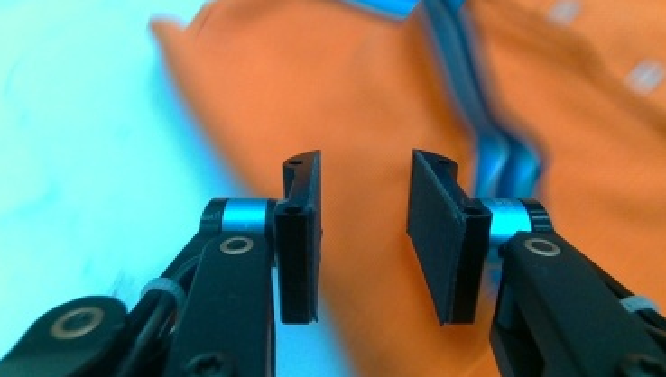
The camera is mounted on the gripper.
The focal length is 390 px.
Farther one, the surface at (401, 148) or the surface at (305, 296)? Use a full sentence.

Of the surface at (401, 148) and the surface at (305, 296), the one sitting further away is the surface at (401, 148).

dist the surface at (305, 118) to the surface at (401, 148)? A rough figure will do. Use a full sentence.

From the surface at (305, 118) to the surface at (401, 148) it is 2 inches.

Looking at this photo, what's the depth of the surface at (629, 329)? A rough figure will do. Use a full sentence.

The camera sees the surface at (629, 329) at a depth of 2 inches.

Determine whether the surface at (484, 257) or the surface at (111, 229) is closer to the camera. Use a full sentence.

Between the surface at (111, 229) and the surface at (484, 257), the nearer to the camera turns out to be the surface at (484, 257).

